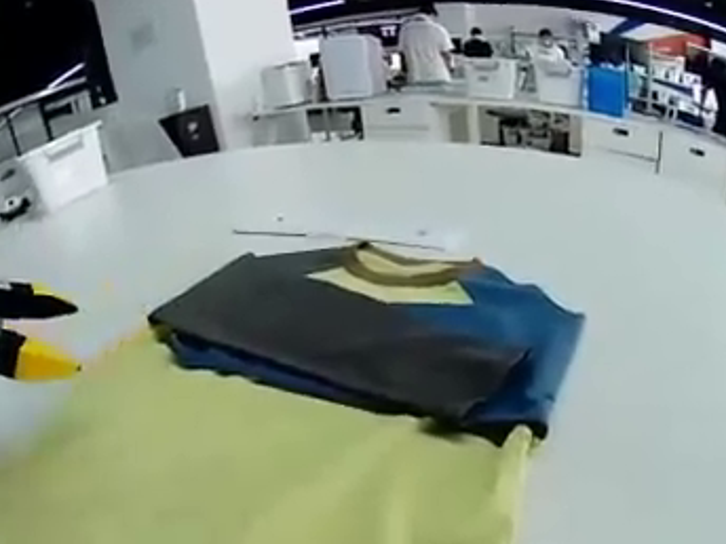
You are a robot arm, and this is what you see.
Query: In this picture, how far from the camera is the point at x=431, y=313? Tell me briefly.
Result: About 0.346m from the camera.
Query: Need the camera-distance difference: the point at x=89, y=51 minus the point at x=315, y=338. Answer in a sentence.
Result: The gap is 2.329m.
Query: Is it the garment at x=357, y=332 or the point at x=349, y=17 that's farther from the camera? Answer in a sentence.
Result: The point at x=349, y=17 is the farther one.
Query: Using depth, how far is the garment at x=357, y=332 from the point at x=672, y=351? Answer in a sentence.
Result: It's about 0.254m.
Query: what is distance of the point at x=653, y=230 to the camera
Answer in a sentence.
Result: The depth is 0.512m.
